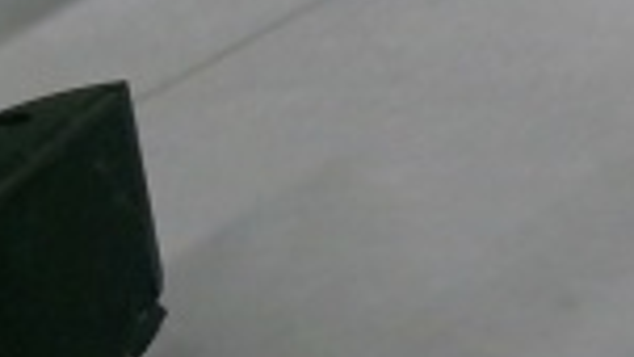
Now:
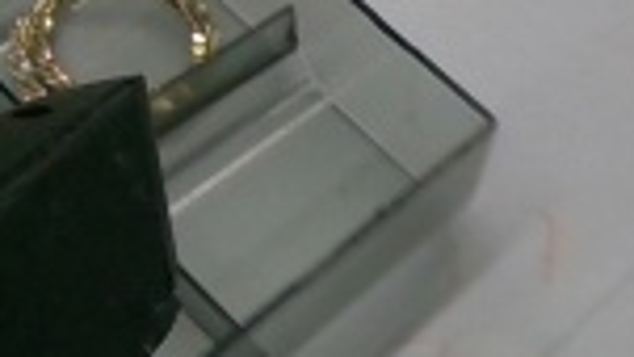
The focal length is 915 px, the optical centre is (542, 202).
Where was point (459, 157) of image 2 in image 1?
out of view
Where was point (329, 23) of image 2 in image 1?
out of view
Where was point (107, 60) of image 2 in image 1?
out of view
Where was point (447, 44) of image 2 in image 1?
out of view
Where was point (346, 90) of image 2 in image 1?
out of view
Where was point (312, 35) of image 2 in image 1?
out of view
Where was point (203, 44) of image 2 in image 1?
out of view
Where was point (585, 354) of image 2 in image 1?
out of view
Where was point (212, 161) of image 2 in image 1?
out of view
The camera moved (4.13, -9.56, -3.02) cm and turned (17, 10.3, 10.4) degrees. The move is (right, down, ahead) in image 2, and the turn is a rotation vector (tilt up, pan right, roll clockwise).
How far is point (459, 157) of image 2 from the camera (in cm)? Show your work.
In image 1: out of view, so can't triangulate
Depth ≈ 17.8 cm
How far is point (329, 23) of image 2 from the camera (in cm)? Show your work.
In image 1: out of view, so can't triangulate
Depth ≈ 20.3 cm
